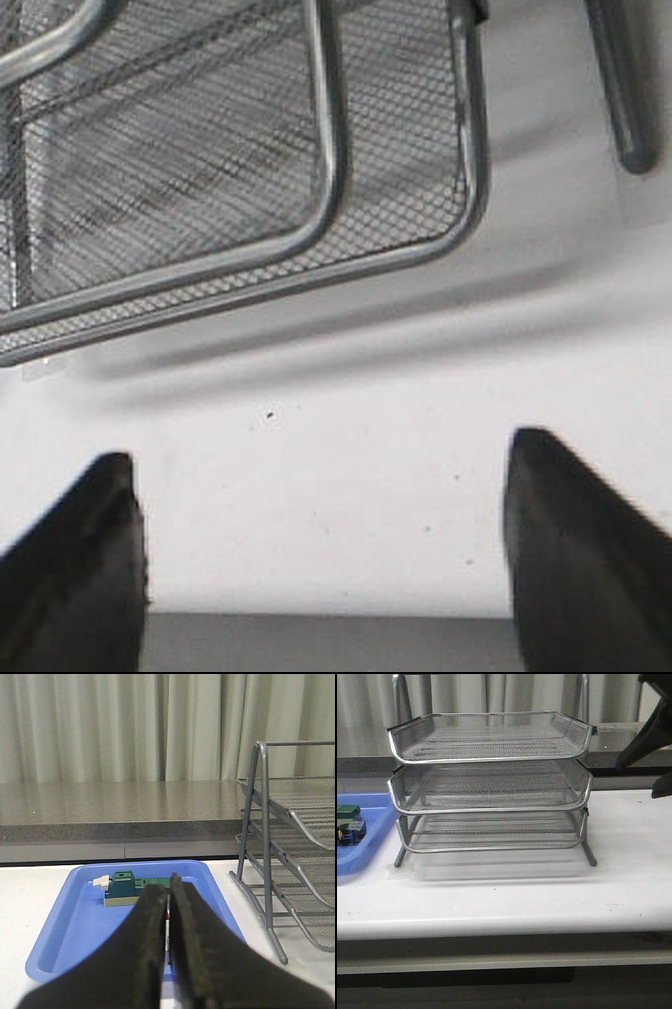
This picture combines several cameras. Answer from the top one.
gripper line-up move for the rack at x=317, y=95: 0.2 centimetres left and 3.1 centimetres up
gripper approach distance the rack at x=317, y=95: 9.6 centimetres
